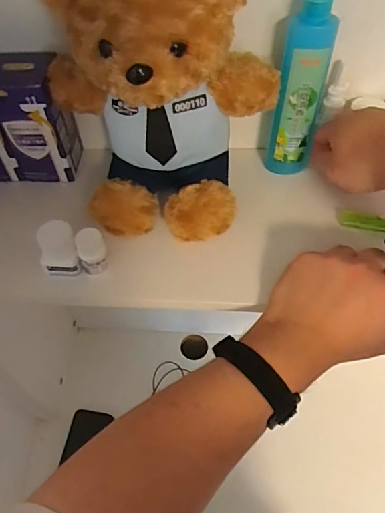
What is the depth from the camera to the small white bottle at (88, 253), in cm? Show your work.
Opposite edges: (84, 228), (99, 272)
True span across the line of sight ≈ 4.6 cm
Span in pixels = sqrt((99 - 84)^2 + (272 - 228)^2) = 46 px
Focal length ≈ 420 px
Depth = focal length * true span / span in pixels = 420 * 4.6 / 46 = 42.0 cm
